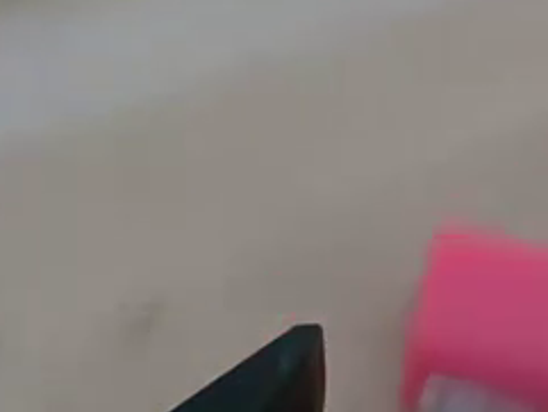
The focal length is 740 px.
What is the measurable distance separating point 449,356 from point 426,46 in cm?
11.3

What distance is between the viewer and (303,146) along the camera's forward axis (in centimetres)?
19.7

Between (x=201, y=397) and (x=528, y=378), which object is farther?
(x=528, y=378)

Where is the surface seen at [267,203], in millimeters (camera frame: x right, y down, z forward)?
(-1, -1, 188)

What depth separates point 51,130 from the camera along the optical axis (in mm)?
202

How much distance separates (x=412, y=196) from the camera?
18.7 centimetres

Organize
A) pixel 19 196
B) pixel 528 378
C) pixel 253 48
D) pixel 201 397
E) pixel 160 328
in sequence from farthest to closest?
pixel 253 48 → pixel 19 196 → pixel 160 328 → pixel 528 378 → pixel 201 397

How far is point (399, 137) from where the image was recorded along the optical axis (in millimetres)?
197

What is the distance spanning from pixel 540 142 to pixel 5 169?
0.138m

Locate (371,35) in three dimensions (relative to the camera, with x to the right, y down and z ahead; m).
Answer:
(0.029, -0.050, 0.217)

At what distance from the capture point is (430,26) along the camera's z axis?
218 mm

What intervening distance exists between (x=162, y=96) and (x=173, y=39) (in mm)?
21

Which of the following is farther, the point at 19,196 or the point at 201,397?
the point at 19,196

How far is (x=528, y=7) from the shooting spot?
8.72 inches

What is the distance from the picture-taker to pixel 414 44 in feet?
0.704

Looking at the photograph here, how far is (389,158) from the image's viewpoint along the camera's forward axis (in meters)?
0.194

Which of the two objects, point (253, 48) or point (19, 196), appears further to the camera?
point (253, 48)

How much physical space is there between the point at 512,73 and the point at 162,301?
11.6 cm

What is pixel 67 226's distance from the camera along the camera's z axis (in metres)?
0.187

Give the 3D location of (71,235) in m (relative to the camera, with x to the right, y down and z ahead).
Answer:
(-0.047, 0.007, 0.186)

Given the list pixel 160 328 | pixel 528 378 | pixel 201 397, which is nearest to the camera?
pixel 201 397

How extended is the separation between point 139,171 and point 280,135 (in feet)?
0.121

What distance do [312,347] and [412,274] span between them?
8.2 cm
